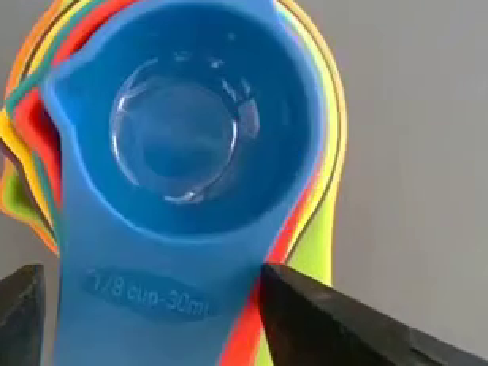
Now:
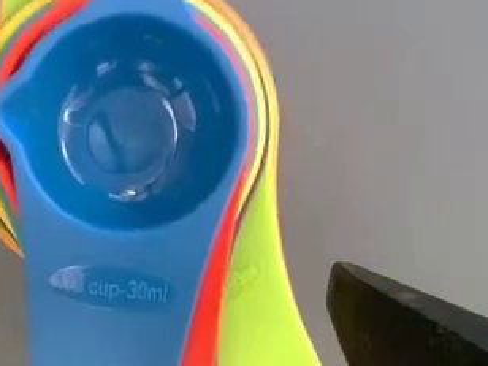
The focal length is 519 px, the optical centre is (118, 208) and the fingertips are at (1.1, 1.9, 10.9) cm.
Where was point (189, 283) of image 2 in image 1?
[234, 299]
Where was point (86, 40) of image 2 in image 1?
[158, 25]
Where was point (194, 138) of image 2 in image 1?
[254, 148]
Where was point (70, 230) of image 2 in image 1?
[116, 230]
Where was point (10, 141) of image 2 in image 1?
[62, 124]
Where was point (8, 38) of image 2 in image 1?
[74, 15]
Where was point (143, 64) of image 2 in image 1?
[212, 60]
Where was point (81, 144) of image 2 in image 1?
[133, 139]
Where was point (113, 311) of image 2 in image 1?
[150, 321]
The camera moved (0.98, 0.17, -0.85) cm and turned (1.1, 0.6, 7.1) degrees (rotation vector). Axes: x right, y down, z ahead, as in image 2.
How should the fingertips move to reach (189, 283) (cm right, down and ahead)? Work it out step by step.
Match in image 1: (234, 299)
Lens distortion: small
With the camera's turn undone = (234, 299) rotated by (-1.1, -0.6, -7.1) degrees = (240, 294)
Disparity in x = 240 - 189 = 51 px
Pixels from centre = 240 - 118 = 122 px
Depth = (focal length × move right - pixels from centre × move ahead) / disparity = (519 × 0.98 - 122 × (-0.85)) / 51 = (508.62 - (-103.7)) / 51 = 612.32 / 51 = 12.0 cm
Right of the camera = (x - centre x) × depth / focal length = (189 - 118) × 12.0 / 519 = 1.6 cm
Down from the camera = (y - centre y) × depth / focal length = (283 - 208) × 12.0 / 519 = 1.7 cm
Offset = (right, down, depth) - fingertips = (1.6, 1.7, 12.0) - (1.1, 1.9, 10.9) = (0.5, -0.2, 1.1) cm
Would the fingertips close on that exact spot? maybe
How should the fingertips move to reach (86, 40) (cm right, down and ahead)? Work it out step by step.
Match in image 1: (158, 25)
Lens distortion: small
With the camera's turn undone = (158, 25) rotated by (-1.1, -0.6, -7.1) degrees = (130, 33)
Disparity in x = 130 - 86 = 44 px
Pixels from centre = 130 - 118 = 12 px
Depth = (focal length × move right - pixels from centre × move ahead) / disparity = (519 × 0.98 - 12 × (-0.85)) / 44 = (508.62 - (-10.2)) / 44 = 518.82 / 44 = 11.8 cm
Right of the camera = (x - centre x) × depth / focal length = (86 - 118) × 11.8 / 519 = -0.7 cm
Down from the camera = (y - centre y) × depth / focal length = (40 - 208) × 11.8 / 519 = -3.8 cm
Offset = (right, down, depth) - fingertips = (-0.7, -3.8, 11.8) - (1.1, 1.9, 10.9) = (-1.8, -5.7, 0.9) cm
Would the fingertips close on that exact spot? no
